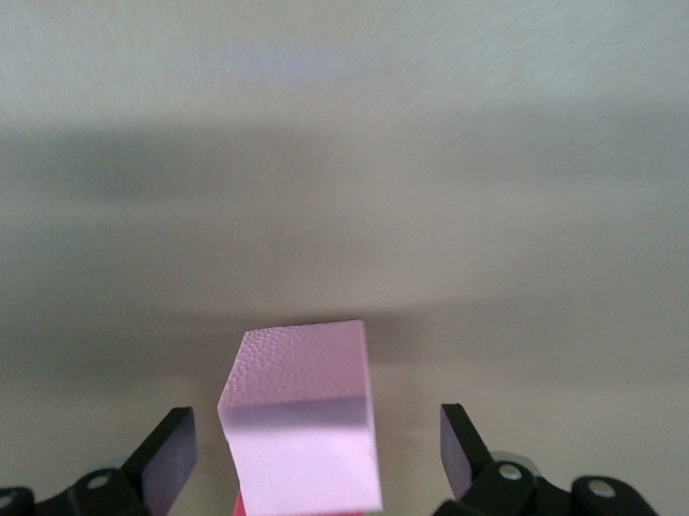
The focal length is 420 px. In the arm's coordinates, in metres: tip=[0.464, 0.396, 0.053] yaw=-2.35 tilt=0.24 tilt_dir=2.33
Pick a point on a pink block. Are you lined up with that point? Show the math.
Pink block: at (295, 407)
Going straight down, the gripper lands at: (319, 411)
Gap right in the picture ≈ -0.008 m
Gap up in the picture ≈ 0.009 m
Picture right, in the arm's axes = (cos(yaw), sin(yaw)) = (cos(-2.35), sin(-2.35)) = (-0.703, -0.711)
Picture up, in the arm's axes = (-sin(yaw), cos(yaw)) = (0.711, -0.703)
Move = gap right · picture right + gap up · picture up = -0.008 · (-0.703, -0.711) + 0.009 · (0.711, -0.703) = (0.012, -0.001) m
Target = tip + move = (0.464, 0.396) + (0.012, -0.001) = (0.476, 0.395) m
Distance to move = √(0.012² + (-0.001)²) = 0.012 m
Lined up (within 0.02 m)? 0.012 < 0.02, so yes
